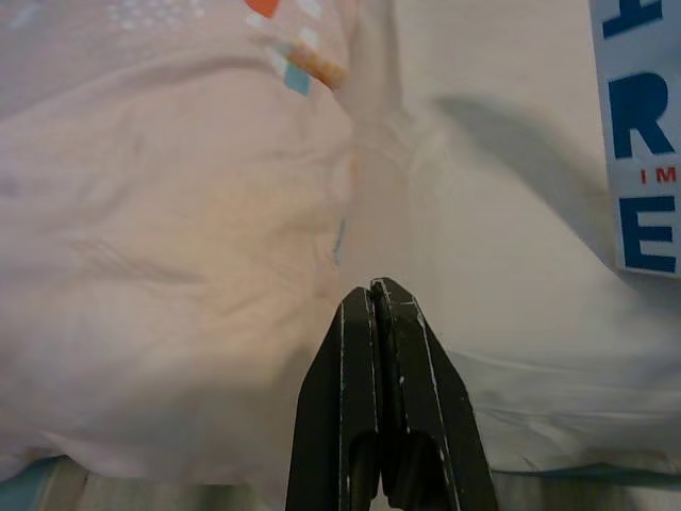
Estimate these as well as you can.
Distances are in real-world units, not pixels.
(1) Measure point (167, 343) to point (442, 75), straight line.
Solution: 0.315 meters.
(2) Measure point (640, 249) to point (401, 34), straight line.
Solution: 0.304 meters.
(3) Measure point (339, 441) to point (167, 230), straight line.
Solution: 0.160 meters.
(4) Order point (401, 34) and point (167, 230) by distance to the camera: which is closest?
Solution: Point (167, 230).
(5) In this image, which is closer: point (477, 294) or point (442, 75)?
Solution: Point (477, 294).
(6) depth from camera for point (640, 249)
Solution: 0.233 meters.
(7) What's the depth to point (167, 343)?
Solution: 0.186 meters.
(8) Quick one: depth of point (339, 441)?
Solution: 0.065 meters.
